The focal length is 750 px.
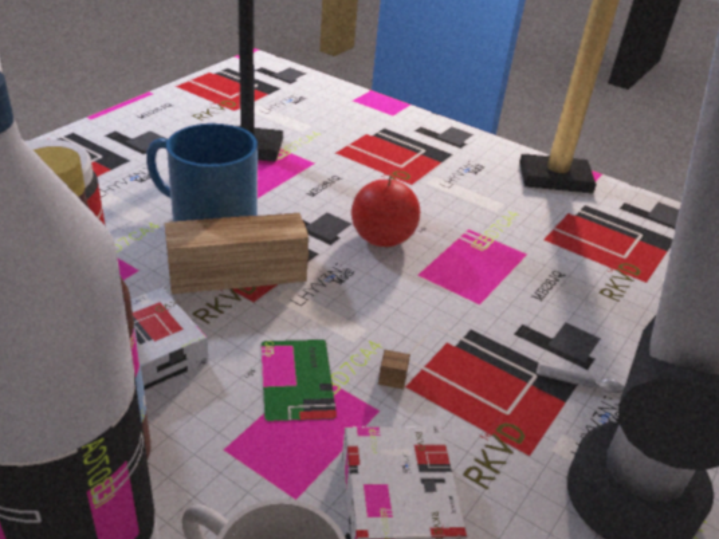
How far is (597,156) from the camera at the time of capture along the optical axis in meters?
2.80

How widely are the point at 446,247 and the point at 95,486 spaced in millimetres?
464

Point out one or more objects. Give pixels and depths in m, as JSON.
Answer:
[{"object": "block", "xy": [236, 252], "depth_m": 0.642}, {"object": "card", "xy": [297, 381], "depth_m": 0.582}, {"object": "box", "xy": [401, 496], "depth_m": 0.472}, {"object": "cube", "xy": [393, 369], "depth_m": 0.574}]

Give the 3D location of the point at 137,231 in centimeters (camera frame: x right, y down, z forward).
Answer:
(-21.7, -3.7, 72.2)

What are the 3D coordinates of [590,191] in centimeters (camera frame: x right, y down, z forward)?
(25.8, -8.8, 84.5)

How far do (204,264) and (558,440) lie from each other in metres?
0.32

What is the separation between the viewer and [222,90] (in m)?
0.99

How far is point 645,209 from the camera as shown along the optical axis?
0.83 meters

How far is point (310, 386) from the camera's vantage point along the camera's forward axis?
22.77 inches

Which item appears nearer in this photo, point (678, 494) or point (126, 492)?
point (126, 492)

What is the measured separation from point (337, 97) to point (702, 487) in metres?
0.68

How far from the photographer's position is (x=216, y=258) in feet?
2.10

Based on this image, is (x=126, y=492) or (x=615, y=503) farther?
(x=615, y=503)

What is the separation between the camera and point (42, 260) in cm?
27.8

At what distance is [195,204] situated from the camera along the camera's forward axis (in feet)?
2.21

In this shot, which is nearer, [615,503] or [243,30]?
[615,503]

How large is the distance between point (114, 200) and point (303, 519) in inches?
18.29

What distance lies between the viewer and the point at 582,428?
0.57 m
